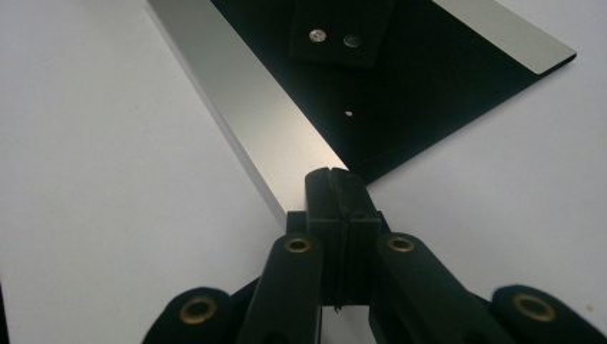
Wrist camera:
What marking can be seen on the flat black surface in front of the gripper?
A small pale speck.
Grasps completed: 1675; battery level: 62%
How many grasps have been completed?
1675 grasps have been completed.
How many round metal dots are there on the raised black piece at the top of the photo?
There are two round metal dots on it.
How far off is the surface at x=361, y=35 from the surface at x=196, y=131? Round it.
Approximately 0.09 m
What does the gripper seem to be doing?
It seems to be gripping or reaching for the corner of a flat black and silver object.
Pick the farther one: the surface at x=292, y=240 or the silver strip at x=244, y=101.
The silver strip at x=244, y=101
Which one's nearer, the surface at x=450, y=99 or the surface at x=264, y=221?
The surface at x=264, y=221
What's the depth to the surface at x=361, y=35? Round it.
Approximately 0.15 m
